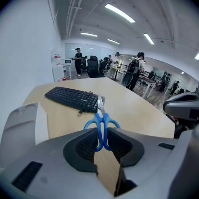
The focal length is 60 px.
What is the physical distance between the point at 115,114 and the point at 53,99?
40.1cm

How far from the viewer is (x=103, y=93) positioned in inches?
18.59

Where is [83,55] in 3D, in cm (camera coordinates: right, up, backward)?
(-128.0, 352.1, -398.8)

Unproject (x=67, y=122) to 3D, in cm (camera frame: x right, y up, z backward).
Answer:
(-14.6, -10.4, -23.8)

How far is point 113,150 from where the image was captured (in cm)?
7.5

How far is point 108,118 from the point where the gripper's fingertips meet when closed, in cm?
1.6

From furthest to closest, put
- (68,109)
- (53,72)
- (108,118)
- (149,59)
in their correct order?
1. (149,59)
2. (53,72)
3. (68,109)
4. (108,118)

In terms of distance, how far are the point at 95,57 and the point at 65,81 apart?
76.20 inches

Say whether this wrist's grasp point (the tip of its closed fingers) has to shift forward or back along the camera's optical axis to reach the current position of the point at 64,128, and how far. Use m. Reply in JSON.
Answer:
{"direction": "forward", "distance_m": 0.105}

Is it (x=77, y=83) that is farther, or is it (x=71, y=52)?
(x=71, y=52)

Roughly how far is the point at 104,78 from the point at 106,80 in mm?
128

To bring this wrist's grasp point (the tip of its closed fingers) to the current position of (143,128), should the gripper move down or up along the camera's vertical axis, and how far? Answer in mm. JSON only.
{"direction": "down", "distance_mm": 97}

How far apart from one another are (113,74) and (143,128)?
3.80m

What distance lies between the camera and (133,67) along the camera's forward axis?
1.46 metres

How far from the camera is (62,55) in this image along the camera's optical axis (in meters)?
3.27

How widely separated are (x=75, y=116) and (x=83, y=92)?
19.1cm

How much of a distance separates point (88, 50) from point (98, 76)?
12.306ft

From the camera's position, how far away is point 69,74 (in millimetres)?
2617

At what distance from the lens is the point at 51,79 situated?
116.8 cm

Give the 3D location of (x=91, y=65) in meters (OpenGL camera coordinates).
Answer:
(-0.301, 1.244, -1.996)

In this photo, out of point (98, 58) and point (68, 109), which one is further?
point (98, 58)

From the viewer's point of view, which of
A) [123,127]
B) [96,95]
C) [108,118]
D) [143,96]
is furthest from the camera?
[143,96]

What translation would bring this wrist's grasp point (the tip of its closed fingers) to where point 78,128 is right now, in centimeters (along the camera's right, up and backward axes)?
(-10.1, -6.6, -11.6)

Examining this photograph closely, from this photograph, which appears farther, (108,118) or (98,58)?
(98,58)

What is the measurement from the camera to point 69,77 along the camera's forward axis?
3.03 meters

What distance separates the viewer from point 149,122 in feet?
0.89

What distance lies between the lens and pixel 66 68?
4081 millimetres
